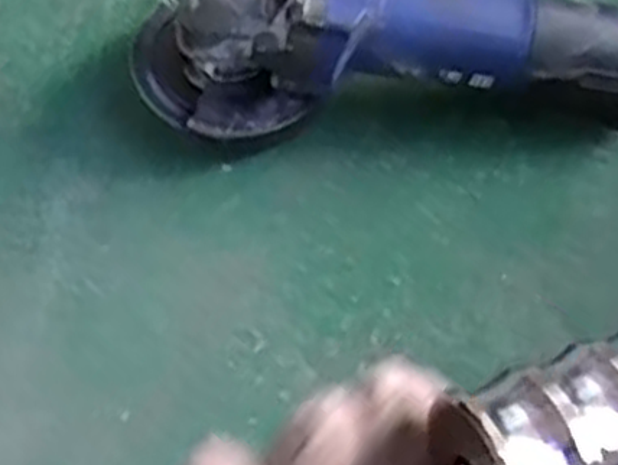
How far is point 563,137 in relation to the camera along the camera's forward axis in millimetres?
562

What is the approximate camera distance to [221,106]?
0.54 m

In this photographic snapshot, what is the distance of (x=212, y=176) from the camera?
560 mm

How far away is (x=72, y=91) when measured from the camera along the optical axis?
1.922 ft

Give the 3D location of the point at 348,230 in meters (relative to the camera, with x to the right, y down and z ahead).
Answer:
(0.020, -0.001, 0.545)

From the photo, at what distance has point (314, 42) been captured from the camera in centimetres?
49.6

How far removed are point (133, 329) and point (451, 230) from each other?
0.540ft

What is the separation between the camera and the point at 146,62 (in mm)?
563

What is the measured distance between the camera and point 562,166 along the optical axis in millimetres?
556

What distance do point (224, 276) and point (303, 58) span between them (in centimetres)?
11.5

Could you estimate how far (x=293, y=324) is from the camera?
519 mm

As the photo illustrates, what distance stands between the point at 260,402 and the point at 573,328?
0.15m

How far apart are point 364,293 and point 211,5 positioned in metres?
0.16

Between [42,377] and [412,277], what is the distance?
0.595 feet

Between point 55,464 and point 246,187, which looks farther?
point 246,187

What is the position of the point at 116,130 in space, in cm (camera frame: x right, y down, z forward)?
(-10.3, -5.5, 57.6)

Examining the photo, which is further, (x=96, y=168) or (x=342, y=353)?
(x=96, y=168)

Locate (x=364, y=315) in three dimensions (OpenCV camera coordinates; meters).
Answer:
(0.027, 0.040, 0.522)

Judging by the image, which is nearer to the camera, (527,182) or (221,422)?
(221,422)

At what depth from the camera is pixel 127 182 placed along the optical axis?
56.2 centimetres

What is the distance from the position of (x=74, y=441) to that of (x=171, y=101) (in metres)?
0.18
